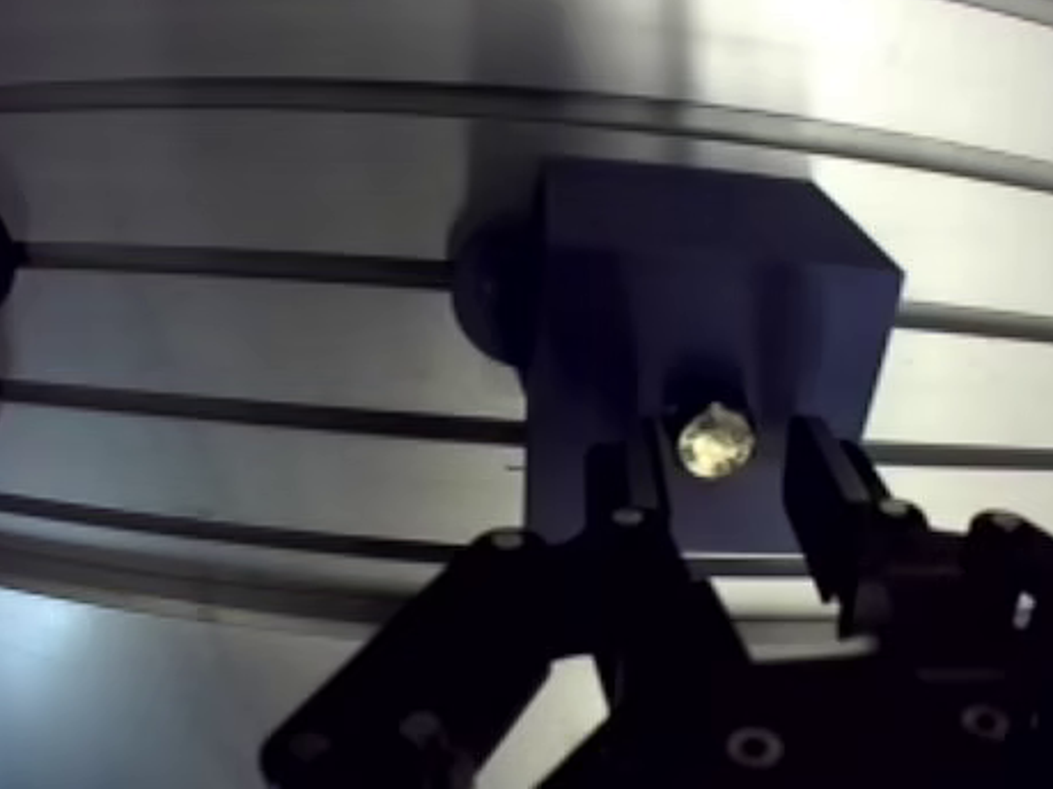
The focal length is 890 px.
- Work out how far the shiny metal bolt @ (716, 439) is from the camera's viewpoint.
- 17.5 centimeters
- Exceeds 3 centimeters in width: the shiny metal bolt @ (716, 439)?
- no
